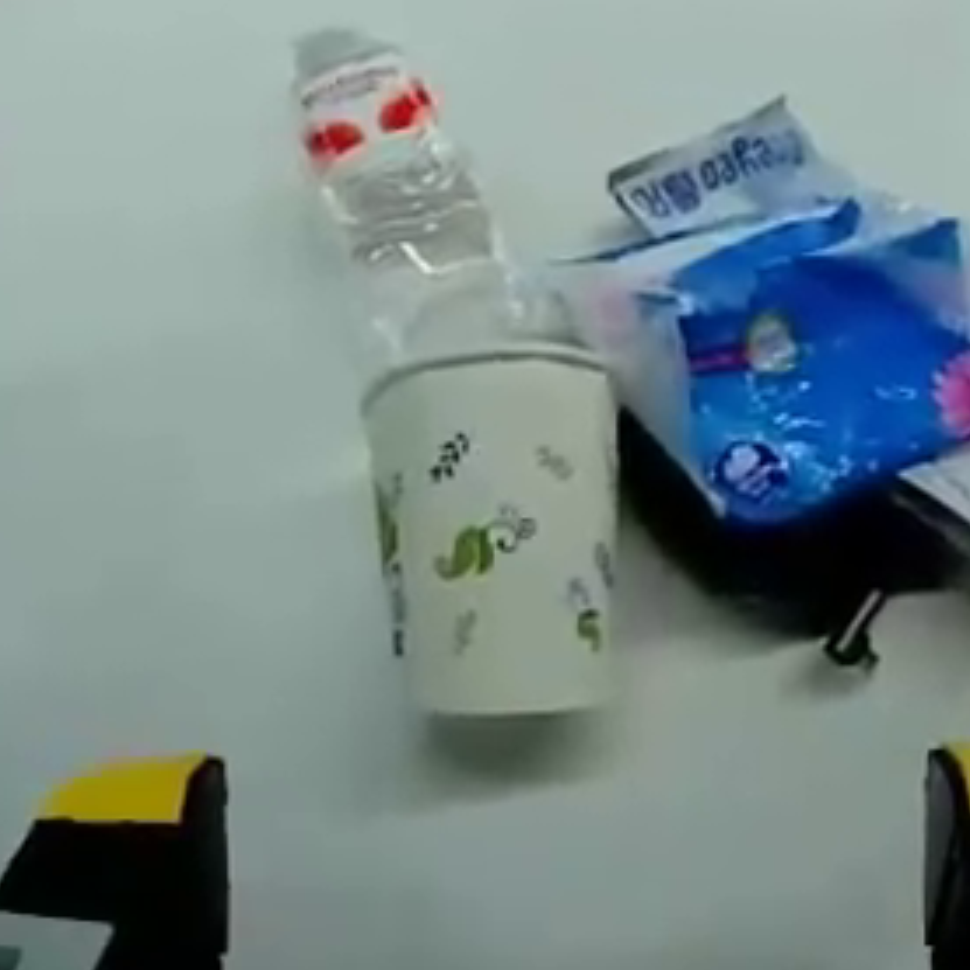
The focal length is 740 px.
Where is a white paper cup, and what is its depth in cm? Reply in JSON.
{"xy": [492, 442], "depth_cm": 16.3}
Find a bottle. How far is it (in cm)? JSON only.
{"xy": [397, 187], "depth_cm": 22.8}
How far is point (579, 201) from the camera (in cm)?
28.8
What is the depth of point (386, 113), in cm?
22.4
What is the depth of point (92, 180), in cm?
27.6
